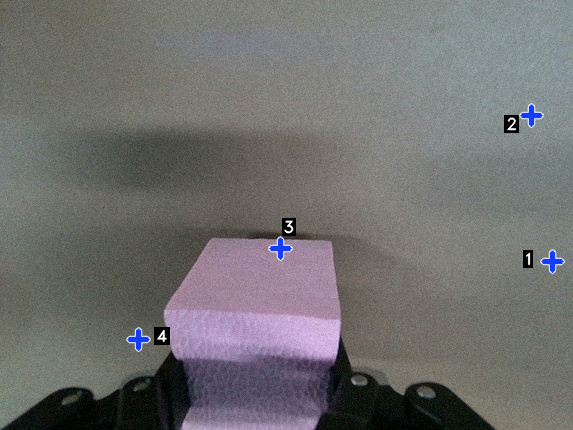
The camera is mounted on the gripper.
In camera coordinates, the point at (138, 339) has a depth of 0.24 m.
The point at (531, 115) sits 0.16 m from the camera.
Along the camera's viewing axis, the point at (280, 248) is 0.16 m out.
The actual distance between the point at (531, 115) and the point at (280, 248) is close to 0.13 m.
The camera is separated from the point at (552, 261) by 0.18 m.
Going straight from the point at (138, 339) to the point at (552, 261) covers 0.25 m.
